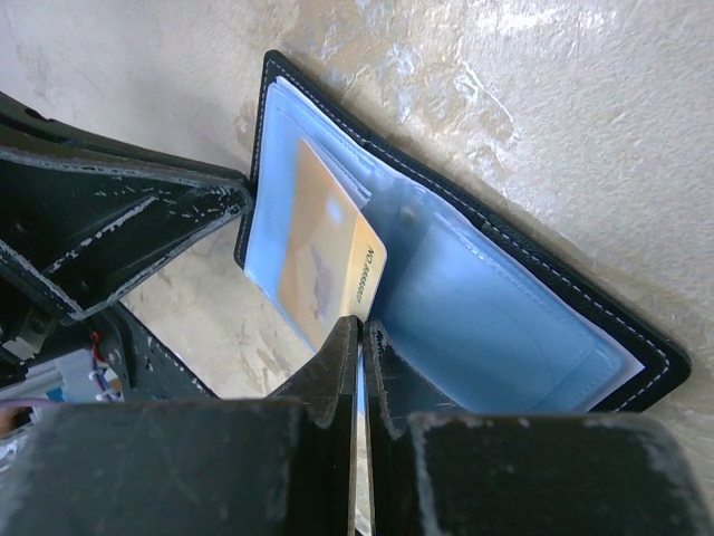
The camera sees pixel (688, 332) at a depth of 9.7 cm.
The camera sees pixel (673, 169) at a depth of 9.0 cm.
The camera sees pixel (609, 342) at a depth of 10.3 cm.
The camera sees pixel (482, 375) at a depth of 13.0 cm.
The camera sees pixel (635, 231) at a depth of 9.9 cm.
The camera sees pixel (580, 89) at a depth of 9.7 cm.
